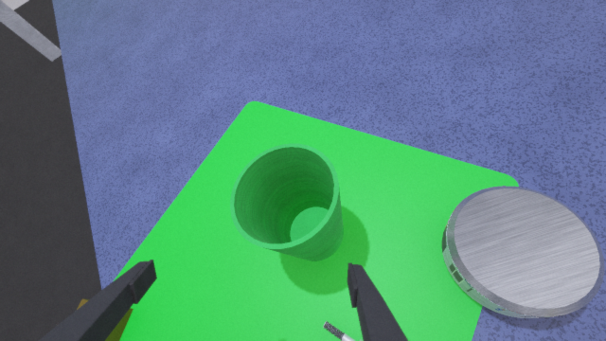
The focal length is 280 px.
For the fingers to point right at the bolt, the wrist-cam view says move down.
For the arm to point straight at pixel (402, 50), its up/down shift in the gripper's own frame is 107 millimetres up.
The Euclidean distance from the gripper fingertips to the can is 173 millimetres.
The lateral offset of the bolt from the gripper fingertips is 46 millimetres right.
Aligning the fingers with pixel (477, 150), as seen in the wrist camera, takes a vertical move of 12 millimetres up.
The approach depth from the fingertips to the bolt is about 64 millimetres.
